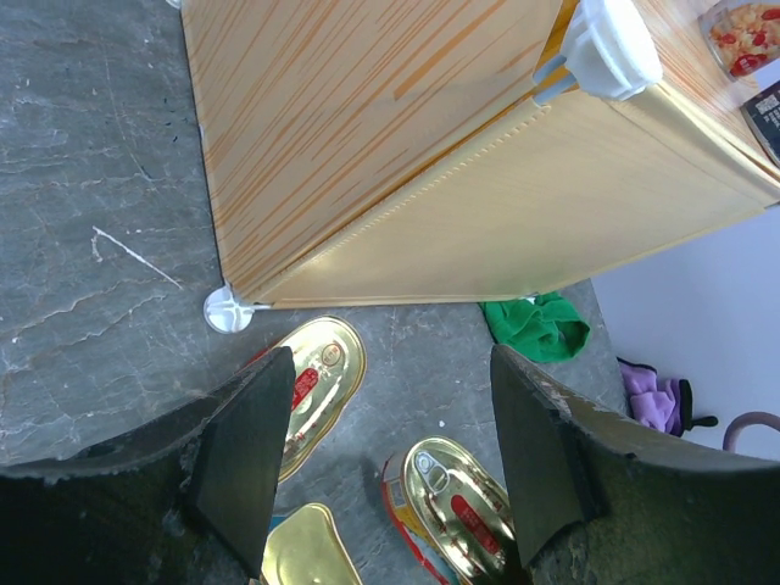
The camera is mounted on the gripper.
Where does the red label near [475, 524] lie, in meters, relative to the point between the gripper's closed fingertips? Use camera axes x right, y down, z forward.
0.059, 0.148, 0.191
